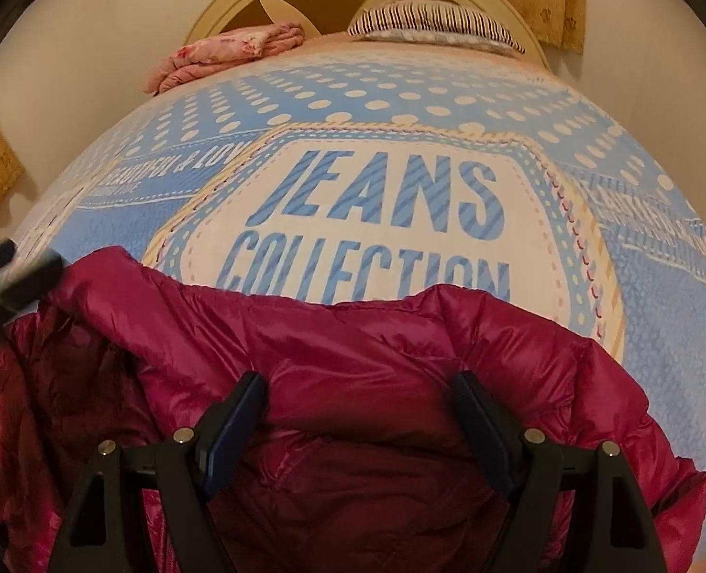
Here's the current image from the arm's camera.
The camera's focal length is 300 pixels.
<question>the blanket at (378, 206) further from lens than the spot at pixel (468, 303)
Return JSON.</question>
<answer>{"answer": true}</answer>
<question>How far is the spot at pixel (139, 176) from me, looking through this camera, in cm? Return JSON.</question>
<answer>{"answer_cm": 28.9}</answer>
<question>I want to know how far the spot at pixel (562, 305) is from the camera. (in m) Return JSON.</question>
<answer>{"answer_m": 0.139}</answer>
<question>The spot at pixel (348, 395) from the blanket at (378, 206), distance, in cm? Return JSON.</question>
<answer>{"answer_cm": 13.4}</answer>
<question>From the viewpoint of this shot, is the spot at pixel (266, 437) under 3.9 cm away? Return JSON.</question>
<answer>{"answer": false}</answer>
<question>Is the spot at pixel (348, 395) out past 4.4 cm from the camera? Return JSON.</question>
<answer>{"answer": true}</answer>
